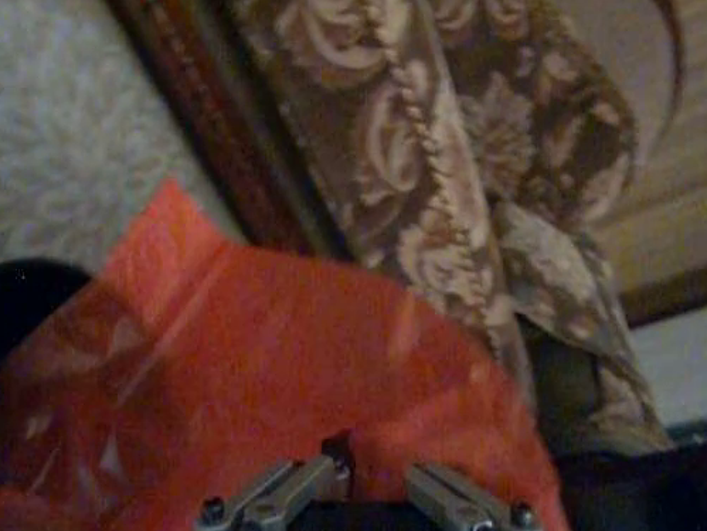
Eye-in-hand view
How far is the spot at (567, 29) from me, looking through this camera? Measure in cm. 137.5
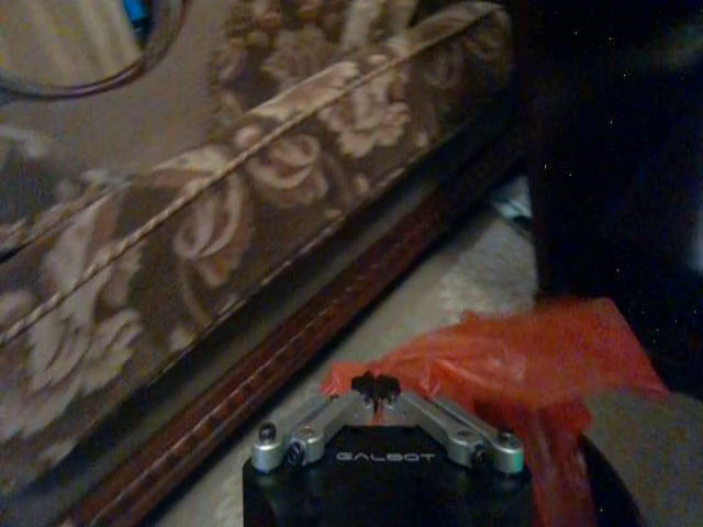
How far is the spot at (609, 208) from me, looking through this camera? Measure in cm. 51.9
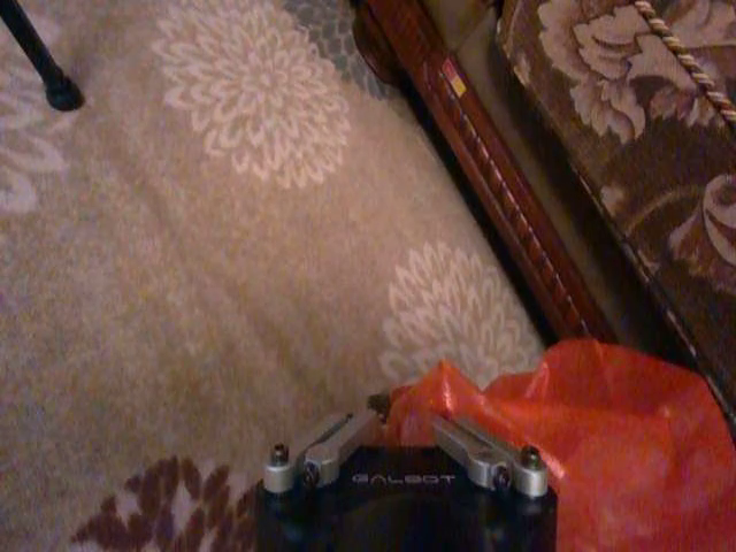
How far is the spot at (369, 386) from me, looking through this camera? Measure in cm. 54.9
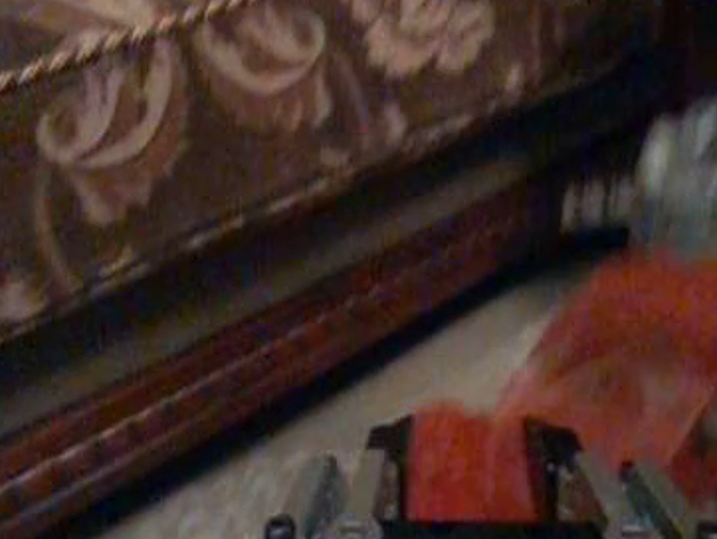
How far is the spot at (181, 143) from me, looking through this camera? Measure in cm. 65.3
